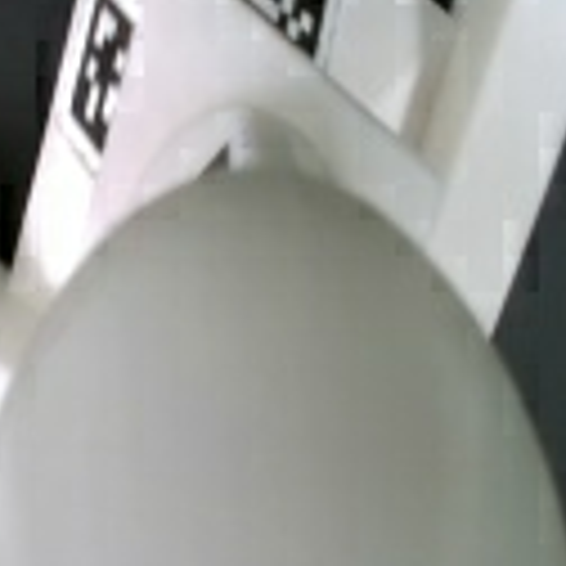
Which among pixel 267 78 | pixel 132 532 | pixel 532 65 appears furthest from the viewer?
pixel 532 65

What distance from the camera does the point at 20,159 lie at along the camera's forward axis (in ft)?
0.597

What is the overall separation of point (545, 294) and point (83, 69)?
13.2 cm

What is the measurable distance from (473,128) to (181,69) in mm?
73

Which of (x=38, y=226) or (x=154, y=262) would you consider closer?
(x=154, y=262)

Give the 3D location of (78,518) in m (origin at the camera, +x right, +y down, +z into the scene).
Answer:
(-0.018, 0.012, 0.063)

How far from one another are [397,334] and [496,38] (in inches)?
4.09

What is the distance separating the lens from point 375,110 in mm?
172

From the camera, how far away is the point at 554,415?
21.5 cm

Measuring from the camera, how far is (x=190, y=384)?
0.065 m

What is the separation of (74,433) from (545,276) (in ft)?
0.557

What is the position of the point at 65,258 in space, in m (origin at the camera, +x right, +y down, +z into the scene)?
(-0.055, -0.003, 0.176)

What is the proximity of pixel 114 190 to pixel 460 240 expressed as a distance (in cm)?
8.3

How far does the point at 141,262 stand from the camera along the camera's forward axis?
6.7cm

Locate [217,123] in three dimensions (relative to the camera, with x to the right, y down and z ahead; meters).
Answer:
(-0.010, -0.015, 0.114)

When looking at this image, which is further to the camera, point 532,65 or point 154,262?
point 532,65

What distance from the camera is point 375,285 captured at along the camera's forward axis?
70 mm

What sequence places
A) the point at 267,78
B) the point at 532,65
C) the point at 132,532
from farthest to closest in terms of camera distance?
the point at 532,65 > the point at 267,78 > the point at 132,532

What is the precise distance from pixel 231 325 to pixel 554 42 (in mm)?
118

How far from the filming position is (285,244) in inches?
2.72

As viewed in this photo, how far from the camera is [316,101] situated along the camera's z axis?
125 mm

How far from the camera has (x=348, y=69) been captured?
168 millimetres

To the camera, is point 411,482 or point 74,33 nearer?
point 411,482
